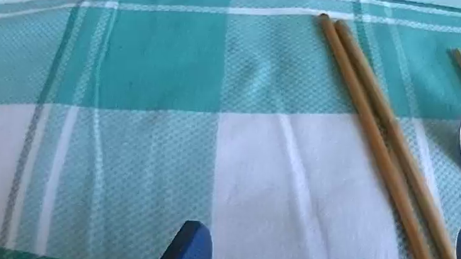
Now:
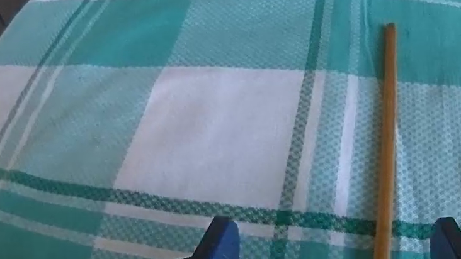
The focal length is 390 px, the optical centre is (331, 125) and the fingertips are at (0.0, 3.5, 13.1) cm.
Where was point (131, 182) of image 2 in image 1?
out of view
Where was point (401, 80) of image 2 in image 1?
[119, 108]
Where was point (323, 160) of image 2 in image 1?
[31, 200]
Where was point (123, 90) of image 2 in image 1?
out of view
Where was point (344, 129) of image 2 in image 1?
[54, 166]
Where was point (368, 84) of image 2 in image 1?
[85, 115]
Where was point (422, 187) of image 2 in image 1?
[113, 227]
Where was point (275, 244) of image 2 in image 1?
out of view
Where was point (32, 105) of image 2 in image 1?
out of view
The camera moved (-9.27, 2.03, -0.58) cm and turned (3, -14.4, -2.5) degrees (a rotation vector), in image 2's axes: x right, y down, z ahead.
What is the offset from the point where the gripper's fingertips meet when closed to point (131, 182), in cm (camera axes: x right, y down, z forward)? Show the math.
In image 1: out of view, so can't triangulate
Estimated depth ≈ 15.6 cm
Right of the camera ≈ -8.9 cm
Down from the camera ≈ 2.6 cm
Offset = (right, down, depth) - fingertips = (-8.9, 2.6, 15.6) - (0.0, 3.5, 13.1) = (-8.9, -0.9, 2.5) cm
Is that point where the fingertips would close? no
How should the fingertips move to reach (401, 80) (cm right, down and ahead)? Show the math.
In image 1: (119, 108)
Lens distortion: too large to triangulate
Estimated depth ≈ 19.4 cm
Right of the camera = (x - centre x) · depth / focal length = (401 - 331) · 19.4 / 390 = 3.5 cm
Down from the camera = (y - centre y) · depth / focal length = (80 - 125) · 19.4 / 390 = -2.2 cm
Offset = (right, down, depth) - fingertips = (3.5, -2.2, 19.4) - (0.0, 3.5, 13.1) = (3.5, -5.7, 6.3) cm
Is that point where the fingertips would close? no
